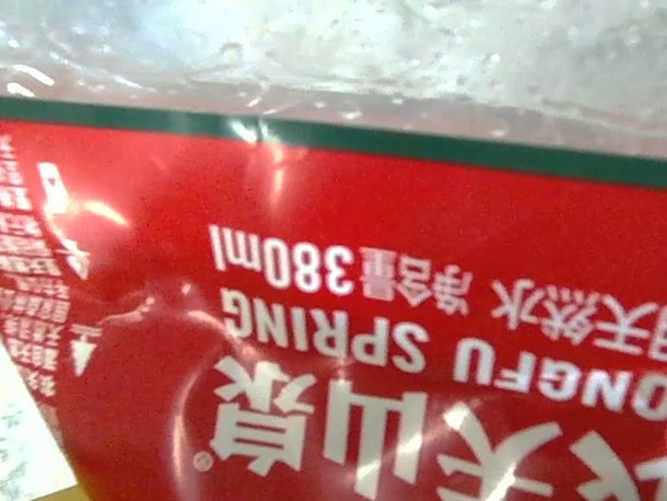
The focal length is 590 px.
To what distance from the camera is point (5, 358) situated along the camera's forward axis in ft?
1.087

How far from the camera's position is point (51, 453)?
1.077 feet

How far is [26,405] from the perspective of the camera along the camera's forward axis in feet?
1.085

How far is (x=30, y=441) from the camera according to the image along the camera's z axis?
1.115 ft
